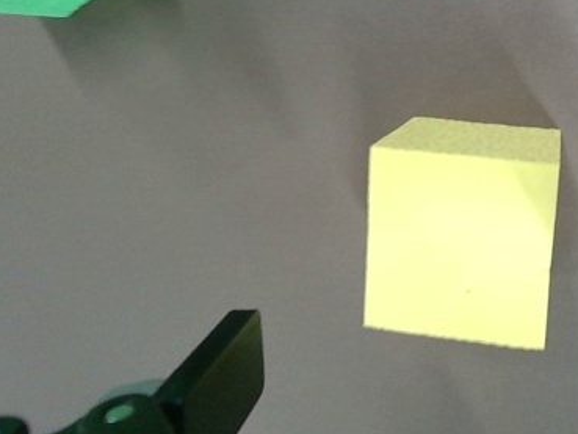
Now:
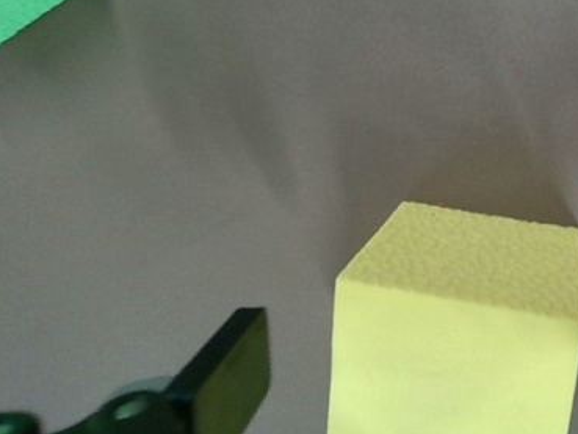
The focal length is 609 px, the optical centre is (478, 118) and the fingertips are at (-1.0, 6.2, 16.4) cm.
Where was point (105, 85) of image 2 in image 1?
[166, 37]
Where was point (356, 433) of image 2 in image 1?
[389, 272]
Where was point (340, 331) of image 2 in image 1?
[374, 189]
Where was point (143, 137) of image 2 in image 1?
[197, 80]
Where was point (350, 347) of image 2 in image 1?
[382, 203]
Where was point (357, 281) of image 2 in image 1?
[388, 148]
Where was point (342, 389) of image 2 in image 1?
[377, 237]
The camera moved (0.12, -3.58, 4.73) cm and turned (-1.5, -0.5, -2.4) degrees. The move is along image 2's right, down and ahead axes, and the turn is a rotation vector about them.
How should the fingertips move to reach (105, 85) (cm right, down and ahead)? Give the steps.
Same point in image 1: (166, 37)
Lens distortion: small
Corrected for the turn = (166, 37) rotated by (1.5, 0.5, 2.4) degrees = (175, 8)
Parallax in y = 8 - 85 = -77 px
Pixels from centre = 8 - 118 = -110 px
Depth = (focal length · move down - pixels from centre · move ahead) / parallax = (609 · (-3.58) - (-110) · 4.73) / (-77) = (-2180.22 - (-520.3)) / (-77) = -1659.92 / (-77) = 21.6 cm
Right of the camera = (x - centre x) · depth / focal length = (105 - 478) · 21.6 / 609 = -13.2 cm
Down from the camera = (y - centre y) · depth / focal length = (85 - 118) · 21.6 / 609 = -1.2 cm
Offset = (right, down, depth) - fingertips = (-13.2, -1.2, 21.6) - (-1.0, 6.2, 16.4) = (-12.2, -7.4, 5.2) cm
Is that point where the fingertips would close? no
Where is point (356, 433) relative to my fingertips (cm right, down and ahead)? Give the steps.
Same point in image 1: (389, 272)
Lens distortion: small
Corrected for the turn = (389, 272) rotated by (1.5, 0.5, 2.4) degrees = (389, 251)
Parallax in y = 251 - 433 = -182 px
Pixels from centre = 251 - 118 = 133 px
Depth = (focal length · move down - pixels from centre · move ahead) / parallax = (609 · (-3.58) - 133 · 4.73) / (-182) = (-2180.22 - 629.09) / (-182) = -2809.31 / (-182) = 15.4 cm
Right of the camera = (x - centre x) · depth / focal length = (356 - 478) · 15.4 / 609 = -3.1 cm
Down from the camera = (y - centre y) · depth / focal length = (433 - 118) · 15.4 / 609 = 8.0 cm
Offset = (right, down, depth) - fingertips = (-3.1, 8.0, 15.4) - (-1.0, 6.2, 16.4) = (-2.1, 1.8, -1.0) cm
Is that point where the fingertips would close? maybe
